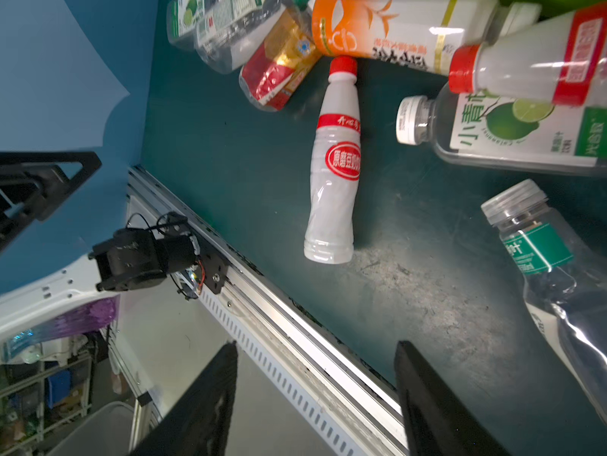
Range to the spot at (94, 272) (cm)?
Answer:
37.5 centimetres.
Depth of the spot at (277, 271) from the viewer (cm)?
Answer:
39.7 centimetres.
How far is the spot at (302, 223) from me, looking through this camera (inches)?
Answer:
14.0 inches.
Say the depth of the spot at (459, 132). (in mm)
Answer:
196 millimetres.
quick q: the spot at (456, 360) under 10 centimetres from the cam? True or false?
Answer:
False.
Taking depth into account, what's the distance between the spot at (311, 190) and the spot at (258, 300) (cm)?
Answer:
22.2 centimetres.
